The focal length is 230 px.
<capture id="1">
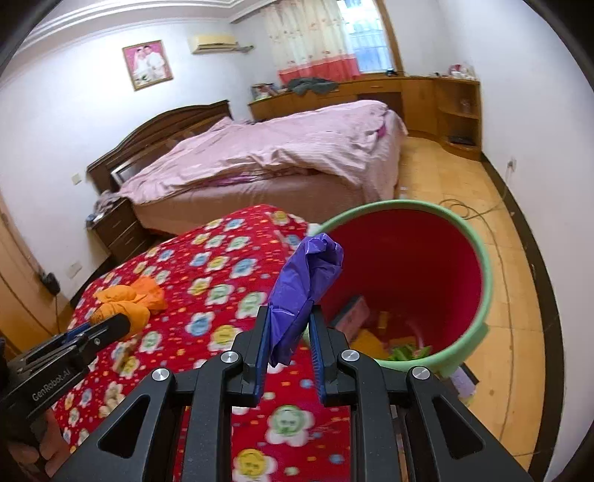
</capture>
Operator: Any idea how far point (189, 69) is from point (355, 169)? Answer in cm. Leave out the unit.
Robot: 290.2
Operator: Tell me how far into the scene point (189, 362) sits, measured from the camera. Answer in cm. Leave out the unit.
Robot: 22.1
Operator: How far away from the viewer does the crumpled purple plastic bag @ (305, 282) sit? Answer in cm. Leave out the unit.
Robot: 12.0
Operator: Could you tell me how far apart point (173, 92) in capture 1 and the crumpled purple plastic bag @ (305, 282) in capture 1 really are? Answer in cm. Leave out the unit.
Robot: 302.6
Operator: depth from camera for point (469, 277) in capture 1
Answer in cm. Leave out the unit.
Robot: 22.3
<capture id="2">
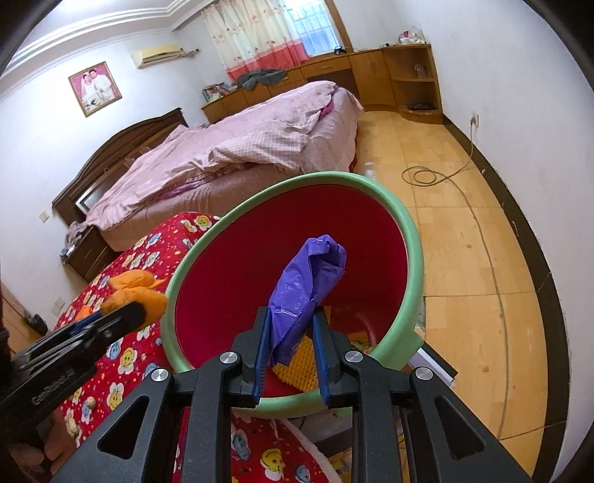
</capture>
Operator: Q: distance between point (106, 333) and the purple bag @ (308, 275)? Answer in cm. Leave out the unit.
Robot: 13.2
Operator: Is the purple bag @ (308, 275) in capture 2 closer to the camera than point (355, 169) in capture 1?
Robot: yes
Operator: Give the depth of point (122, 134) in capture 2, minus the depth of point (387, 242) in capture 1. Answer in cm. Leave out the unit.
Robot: 143.4
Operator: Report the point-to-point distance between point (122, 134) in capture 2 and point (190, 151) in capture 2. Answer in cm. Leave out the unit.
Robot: 142.2
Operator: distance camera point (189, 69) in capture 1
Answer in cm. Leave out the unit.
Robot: 201.4
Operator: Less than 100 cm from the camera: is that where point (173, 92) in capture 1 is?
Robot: no
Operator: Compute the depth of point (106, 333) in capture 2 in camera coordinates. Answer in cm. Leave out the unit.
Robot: 10.3
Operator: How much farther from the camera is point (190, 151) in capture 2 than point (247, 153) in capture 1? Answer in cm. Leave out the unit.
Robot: 35.4
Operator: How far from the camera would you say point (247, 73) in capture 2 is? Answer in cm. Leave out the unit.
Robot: 253.5
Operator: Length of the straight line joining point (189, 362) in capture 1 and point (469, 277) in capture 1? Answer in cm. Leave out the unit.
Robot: 34.9
